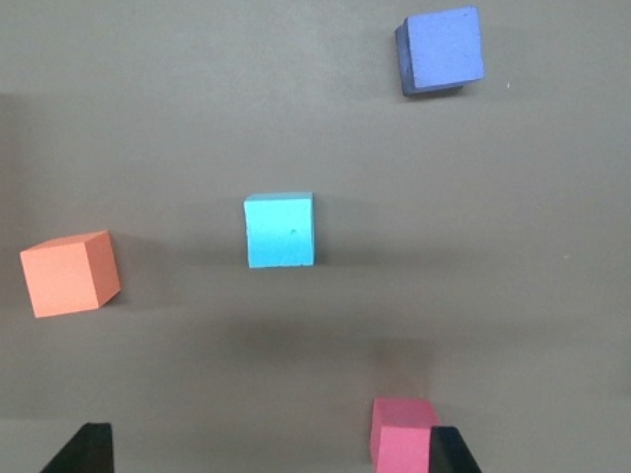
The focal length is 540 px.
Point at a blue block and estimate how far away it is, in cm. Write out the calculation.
Location: (439, 43)
Opposite edges: (398, 58), (480, 43)
Size in the image = √((480 - 398)² + (58 - 43)²) = 83 px
True size ≈ 7.0 cm
Distance = focal length · true size / size in the image = 540 · 7.0 / 83 = 45.5 cm
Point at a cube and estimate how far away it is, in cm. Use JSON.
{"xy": [403, 422], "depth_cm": 51.5}
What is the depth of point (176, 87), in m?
0.505
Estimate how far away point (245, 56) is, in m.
0.499
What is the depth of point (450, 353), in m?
0.552
